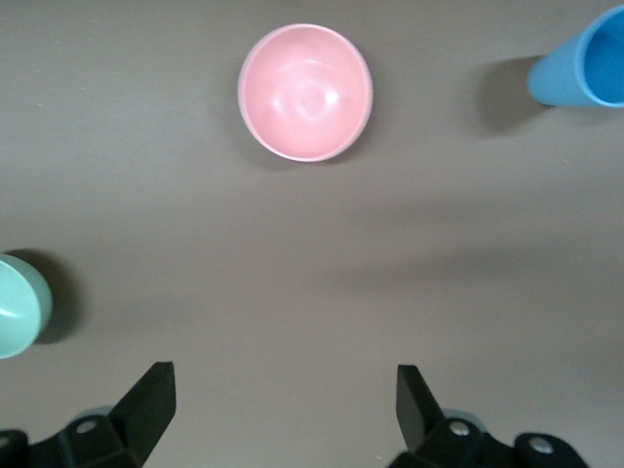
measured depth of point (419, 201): 462 mm.
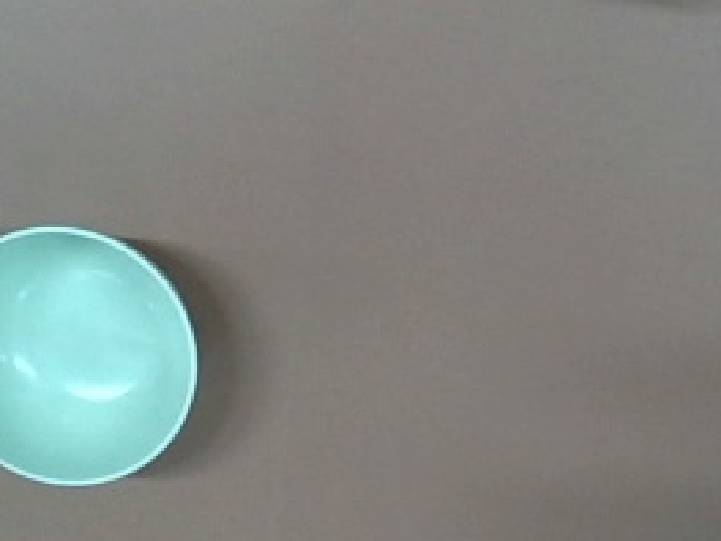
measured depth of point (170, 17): 548 mm.
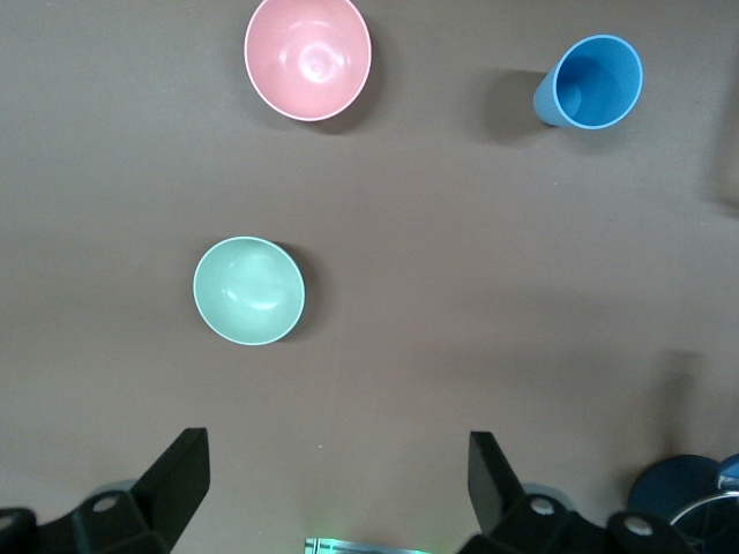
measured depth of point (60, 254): 588 mm.
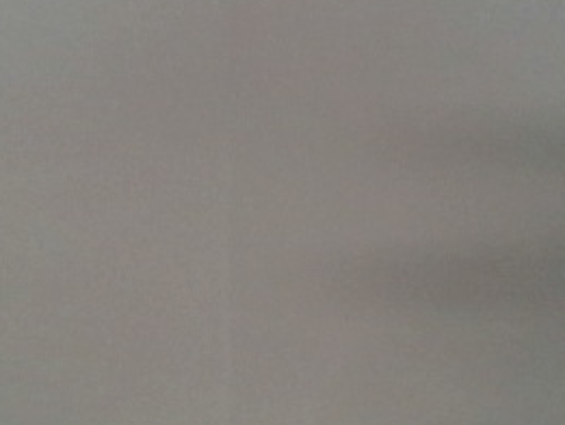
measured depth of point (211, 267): 565 mm.
